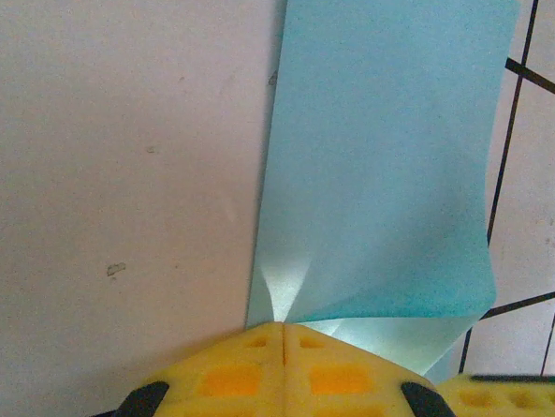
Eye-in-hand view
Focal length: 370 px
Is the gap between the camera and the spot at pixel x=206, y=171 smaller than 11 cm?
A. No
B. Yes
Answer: B.
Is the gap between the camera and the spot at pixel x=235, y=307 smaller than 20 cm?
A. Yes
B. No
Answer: A.
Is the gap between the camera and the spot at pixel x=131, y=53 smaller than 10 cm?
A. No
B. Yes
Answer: B.
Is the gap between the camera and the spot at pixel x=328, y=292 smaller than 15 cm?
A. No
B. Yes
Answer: B.
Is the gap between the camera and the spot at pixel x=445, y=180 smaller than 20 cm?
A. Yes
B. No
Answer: A.
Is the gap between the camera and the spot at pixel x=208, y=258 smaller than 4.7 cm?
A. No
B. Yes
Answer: A.
